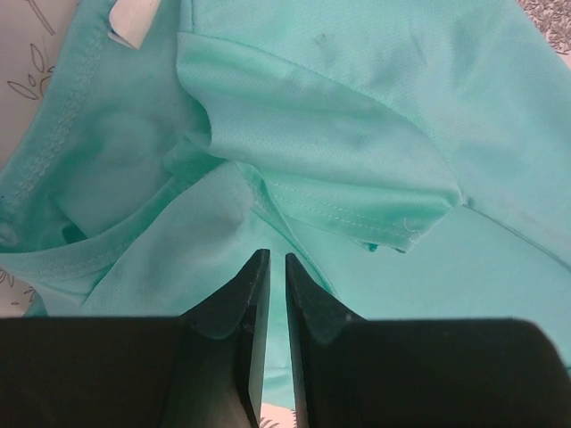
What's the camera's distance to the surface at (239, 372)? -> 7 centimetres
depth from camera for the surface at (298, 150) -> 14 centimetres
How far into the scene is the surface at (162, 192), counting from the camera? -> 17 centimetres
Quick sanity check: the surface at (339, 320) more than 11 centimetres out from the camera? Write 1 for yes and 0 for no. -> 0
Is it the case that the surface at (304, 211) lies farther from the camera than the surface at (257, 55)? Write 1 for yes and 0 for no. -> 1
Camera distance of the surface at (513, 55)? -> 20 centimetres
